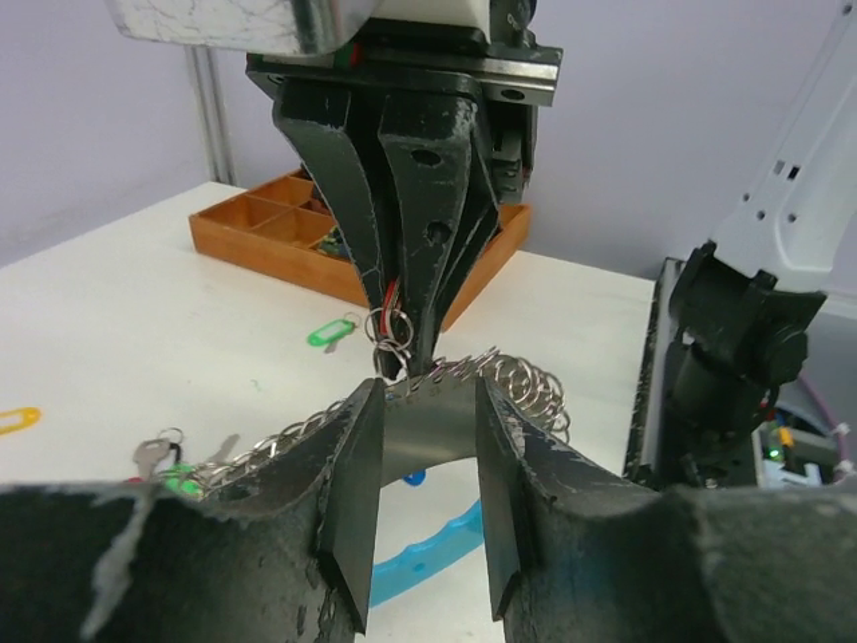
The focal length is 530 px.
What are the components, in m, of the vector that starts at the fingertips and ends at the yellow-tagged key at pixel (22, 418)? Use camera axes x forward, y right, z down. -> [0.260, -0.326, 0.058]
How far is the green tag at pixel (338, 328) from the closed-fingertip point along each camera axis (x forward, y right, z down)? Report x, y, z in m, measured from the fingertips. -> [0.376, -0.096, -0.011]
